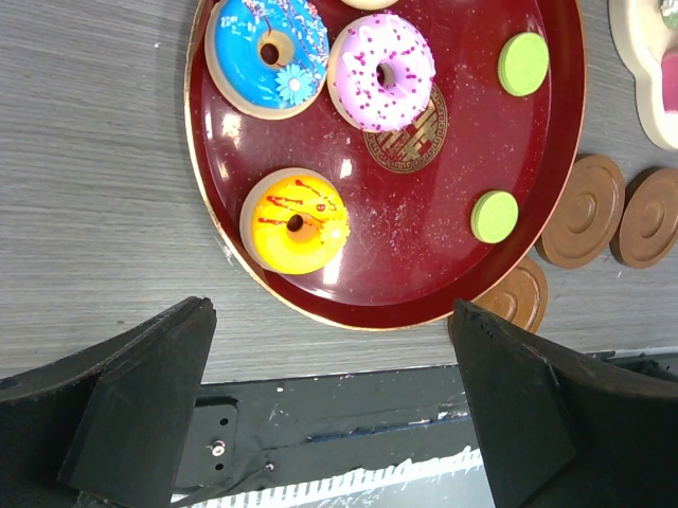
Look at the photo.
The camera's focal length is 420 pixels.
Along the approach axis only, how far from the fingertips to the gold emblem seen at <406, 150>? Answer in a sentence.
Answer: The approach depth from the fingertips to the gold emblem seen at <406, 150> is about 0.170 metres.
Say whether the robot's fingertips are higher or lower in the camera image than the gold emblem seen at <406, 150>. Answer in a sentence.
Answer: The robot's fingertips are lower in the camera image.
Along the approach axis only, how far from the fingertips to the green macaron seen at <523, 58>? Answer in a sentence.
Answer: The approach depth from the fingertips to the green macaron seen at <523, 58> is about 0.229 metres.
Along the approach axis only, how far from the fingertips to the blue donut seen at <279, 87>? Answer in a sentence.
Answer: The approach depth from the fingertips to the blue donut seen at <279, 87> is about 0.129 metres.
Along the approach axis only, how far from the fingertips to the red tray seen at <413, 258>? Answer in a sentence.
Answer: The approach depth from the fingertips to the red tray seen at <413, 258> is about 0.129 metres.
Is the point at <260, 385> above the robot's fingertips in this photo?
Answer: No.
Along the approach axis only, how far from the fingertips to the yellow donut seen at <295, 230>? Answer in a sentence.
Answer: The approach depth from the fingertips to the yellow donut seen at <295, 230> is about 0.108 metres.
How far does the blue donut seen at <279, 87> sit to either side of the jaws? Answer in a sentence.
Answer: Compared with the fingertips, the blue donut seen at <279, 87> sits off to the side by 0.028 metres left.
